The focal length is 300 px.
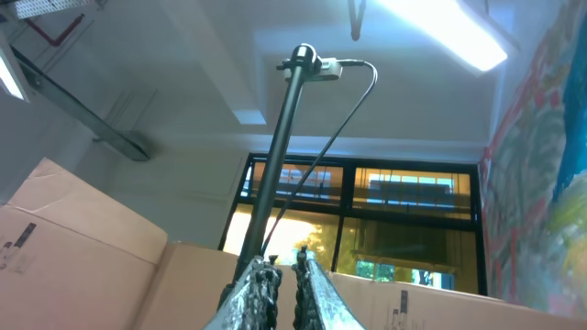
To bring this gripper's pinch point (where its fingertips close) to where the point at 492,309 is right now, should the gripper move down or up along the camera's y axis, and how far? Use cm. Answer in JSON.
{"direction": "down", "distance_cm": 39.0}

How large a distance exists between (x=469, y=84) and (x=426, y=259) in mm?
1600

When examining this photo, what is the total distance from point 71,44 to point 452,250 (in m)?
4.211

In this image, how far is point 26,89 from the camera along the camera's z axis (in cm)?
286.3

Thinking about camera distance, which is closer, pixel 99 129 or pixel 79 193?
pixel 79 193

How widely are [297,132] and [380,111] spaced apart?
0.829 meters

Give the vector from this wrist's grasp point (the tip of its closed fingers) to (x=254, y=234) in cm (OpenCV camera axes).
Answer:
(-3.5, 3.3, 19.2)

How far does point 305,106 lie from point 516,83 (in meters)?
1.743

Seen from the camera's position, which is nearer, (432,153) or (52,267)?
(52,267)

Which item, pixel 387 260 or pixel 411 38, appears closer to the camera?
pixel 411 38

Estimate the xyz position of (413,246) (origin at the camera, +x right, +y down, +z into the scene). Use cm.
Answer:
(117.7, 79.4, 285.0)

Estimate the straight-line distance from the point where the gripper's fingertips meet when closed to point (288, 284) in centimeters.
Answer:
104.3

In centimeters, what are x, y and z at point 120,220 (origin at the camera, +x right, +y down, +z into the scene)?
(-63.1, 21.1, 109.6)

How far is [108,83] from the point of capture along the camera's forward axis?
3.725 m

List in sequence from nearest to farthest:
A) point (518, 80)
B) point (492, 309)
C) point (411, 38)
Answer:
point (492, 309)
point (518, 80)
point (411, 38)

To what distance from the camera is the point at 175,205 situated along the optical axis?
3.539m

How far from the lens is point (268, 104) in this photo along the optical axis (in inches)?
125.90

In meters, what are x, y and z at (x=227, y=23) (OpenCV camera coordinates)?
(-0.498, -1.112, 2.347)

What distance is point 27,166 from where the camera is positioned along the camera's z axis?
3326 mm

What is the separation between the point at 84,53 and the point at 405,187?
3.874 meters

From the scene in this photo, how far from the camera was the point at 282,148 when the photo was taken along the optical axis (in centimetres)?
33.3

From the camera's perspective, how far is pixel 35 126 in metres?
3.370

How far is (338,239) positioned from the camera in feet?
10.084

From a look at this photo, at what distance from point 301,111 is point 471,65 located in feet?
5.814

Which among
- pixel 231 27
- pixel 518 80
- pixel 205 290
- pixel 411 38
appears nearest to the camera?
pixel 205 290

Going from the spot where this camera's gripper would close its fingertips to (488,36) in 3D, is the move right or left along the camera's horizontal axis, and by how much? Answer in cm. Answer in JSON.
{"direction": "right", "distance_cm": 89.2}

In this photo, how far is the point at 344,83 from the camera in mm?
2835
